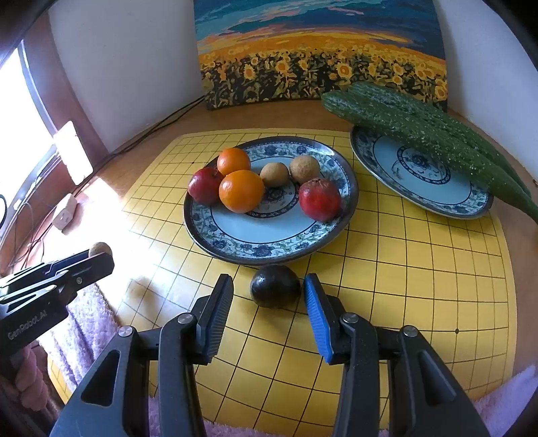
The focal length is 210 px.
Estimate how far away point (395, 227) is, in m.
0.14
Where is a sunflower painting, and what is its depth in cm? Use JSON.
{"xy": [260, 50], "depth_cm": 27.4}
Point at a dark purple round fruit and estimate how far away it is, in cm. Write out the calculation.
Pixel: (275, 285)
Edge pixels: (250, 287), (300, 284)
Size in pixels = √((300 - 250)² + (287 - 284)²) = 50 px
Real size ≈ 2.8 cm
Distance from the camera = focal length · real size / size in pixels = 210 · 2.8 / 50 = 11.8 cm
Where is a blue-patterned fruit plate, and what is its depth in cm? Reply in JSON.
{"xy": [275, 232], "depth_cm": 15.0}
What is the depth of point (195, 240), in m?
0.14
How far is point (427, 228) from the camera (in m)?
0.13
